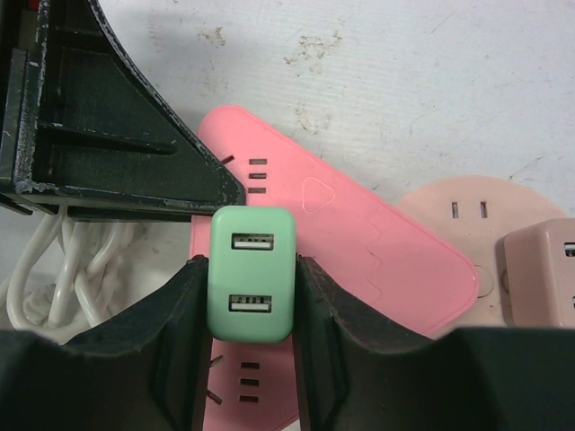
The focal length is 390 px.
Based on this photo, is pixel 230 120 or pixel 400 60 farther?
pixel 400 60

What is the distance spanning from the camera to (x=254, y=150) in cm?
16.6

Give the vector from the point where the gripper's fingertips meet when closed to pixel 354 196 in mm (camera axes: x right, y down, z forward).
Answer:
(41, -26, 11)

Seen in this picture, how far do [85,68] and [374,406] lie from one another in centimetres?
14.9

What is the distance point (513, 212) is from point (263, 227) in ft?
0.43

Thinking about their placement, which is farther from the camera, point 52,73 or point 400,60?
point 400,60

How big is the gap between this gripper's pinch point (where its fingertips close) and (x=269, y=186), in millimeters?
34

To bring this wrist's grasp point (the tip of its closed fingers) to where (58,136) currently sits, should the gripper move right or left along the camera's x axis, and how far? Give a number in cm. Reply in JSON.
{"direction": "left", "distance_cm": 6.7}

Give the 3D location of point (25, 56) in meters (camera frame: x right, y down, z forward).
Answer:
(-0.089, -0.054, 0.125)

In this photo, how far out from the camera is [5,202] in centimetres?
14.2

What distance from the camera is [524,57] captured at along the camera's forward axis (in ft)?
0.76

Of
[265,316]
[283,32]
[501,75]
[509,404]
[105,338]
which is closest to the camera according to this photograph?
[509,404]

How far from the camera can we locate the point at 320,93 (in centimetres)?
24.2

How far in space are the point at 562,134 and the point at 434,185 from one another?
87mm

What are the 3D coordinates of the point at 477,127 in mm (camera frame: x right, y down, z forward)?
(106, -50, 225)

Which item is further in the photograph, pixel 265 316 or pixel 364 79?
pixel 364 79

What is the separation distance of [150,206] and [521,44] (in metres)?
0.23

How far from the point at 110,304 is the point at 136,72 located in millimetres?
145

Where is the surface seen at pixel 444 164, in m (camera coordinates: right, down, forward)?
(0.087, -0.028, 0.223)

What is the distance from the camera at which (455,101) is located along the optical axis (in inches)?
9.06

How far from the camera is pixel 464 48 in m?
0.24

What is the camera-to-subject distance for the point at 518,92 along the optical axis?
0.23 meters

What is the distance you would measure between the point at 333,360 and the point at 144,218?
13.5 cm

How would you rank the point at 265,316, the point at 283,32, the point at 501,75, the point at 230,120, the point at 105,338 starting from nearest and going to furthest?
the point at 105,338 < the point at 265,316 < the point at 230,120 < the point at 501,75 < the point at 283,32

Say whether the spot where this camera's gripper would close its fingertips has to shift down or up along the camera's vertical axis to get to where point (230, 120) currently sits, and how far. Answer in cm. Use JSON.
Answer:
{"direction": "up", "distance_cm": 5.9}

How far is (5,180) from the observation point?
119 mm

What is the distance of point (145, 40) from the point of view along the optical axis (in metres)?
0.27
